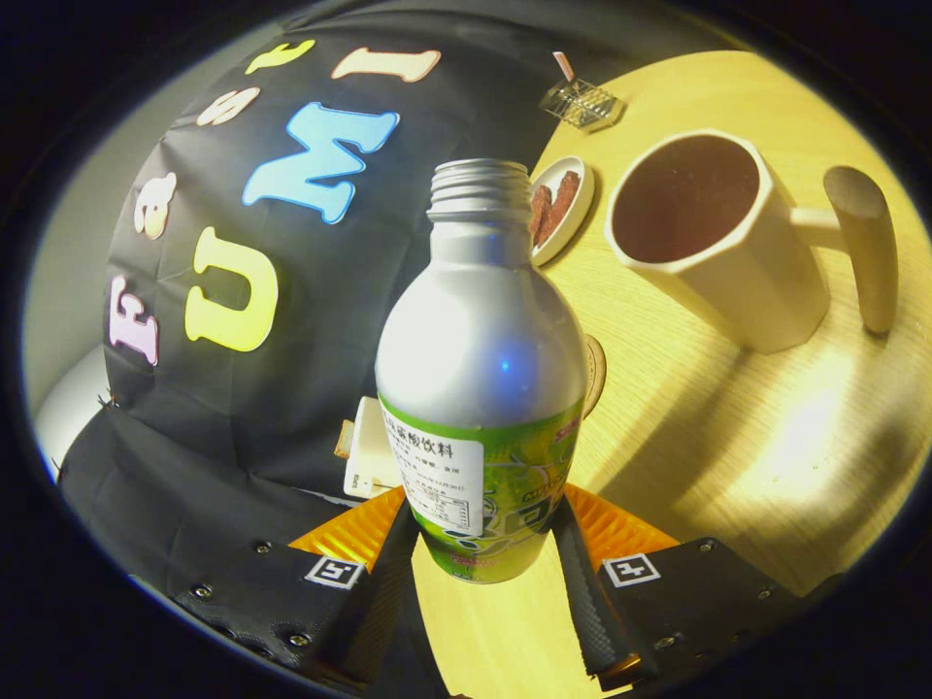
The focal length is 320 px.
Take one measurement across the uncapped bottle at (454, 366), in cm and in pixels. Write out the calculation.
Real size ~ 5.7 cm
Opposite edges: (376, 356), (587, 385)
Size in pixels = sqrt((587 - 376)**2 + (385 - 356)**2) = 213 px
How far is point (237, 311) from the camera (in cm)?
55.9
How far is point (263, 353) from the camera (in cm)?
61.4
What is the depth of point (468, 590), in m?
0.304
